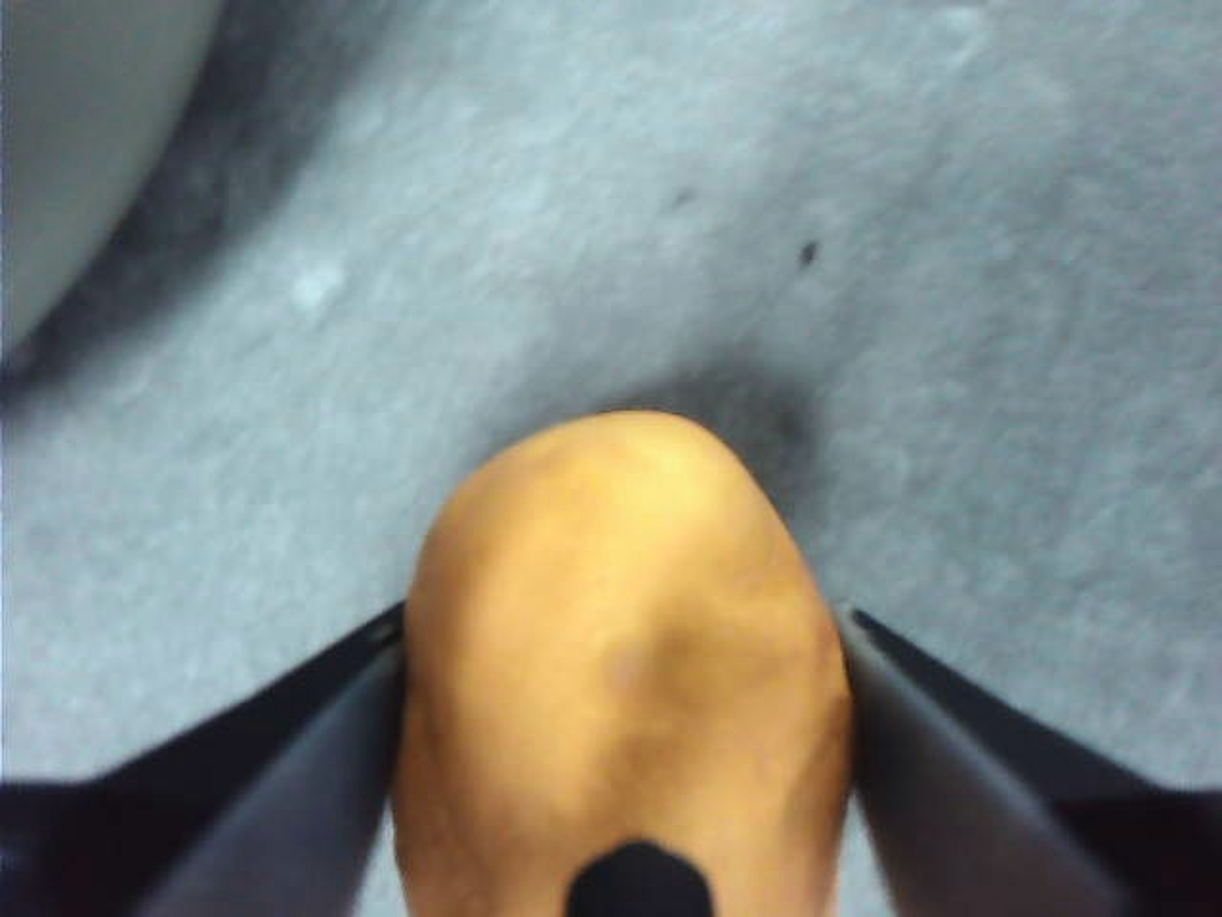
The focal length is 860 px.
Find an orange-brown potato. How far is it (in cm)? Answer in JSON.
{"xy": [625, 663], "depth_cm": 8.9}
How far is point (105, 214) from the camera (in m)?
0.124
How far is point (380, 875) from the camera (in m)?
0.152
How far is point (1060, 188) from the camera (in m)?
0.153
